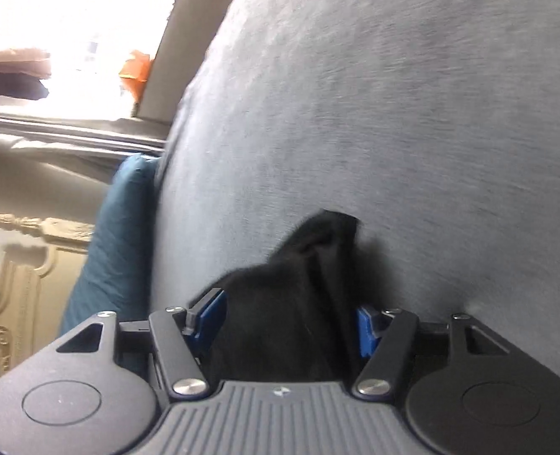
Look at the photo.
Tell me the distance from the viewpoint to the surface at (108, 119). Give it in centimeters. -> roughly 139 cm
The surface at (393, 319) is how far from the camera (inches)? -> roughly 3 in
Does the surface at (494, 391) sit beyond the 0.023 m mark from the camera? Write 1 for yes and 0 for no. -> 1
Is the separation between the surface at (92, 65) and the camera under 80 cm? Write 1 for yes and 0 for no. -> 0
